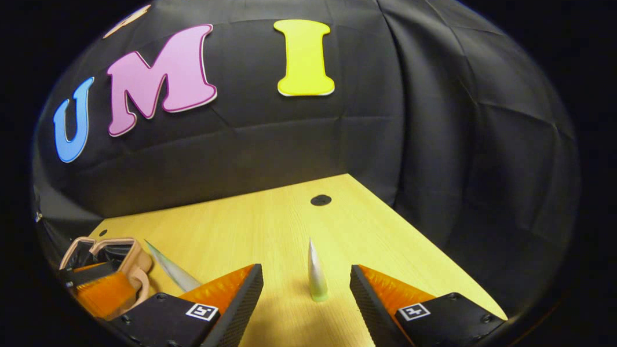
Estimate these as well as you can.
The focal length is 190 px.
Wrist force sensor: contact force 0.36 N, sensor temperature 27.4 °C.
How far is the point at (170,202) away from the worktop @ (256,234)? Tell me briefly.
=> Around 374 millimetres.
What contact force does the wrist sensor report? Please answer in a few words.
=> 0.36 N
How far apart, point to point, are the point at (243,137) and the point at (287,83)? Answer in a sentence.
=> That's roughly 205 millimetres.
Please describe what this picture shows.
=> A fisheye view shows a gripper with orange and black fingers over a light wooden table, on which a slender, pointed pale object stands upright, with black fabric bearing colourful letters behind it.
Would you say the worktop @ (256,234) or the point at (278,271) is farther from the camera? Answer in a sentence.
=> The worktop @ (256,234) sits farther back.
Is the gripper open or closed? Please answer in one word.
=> Open
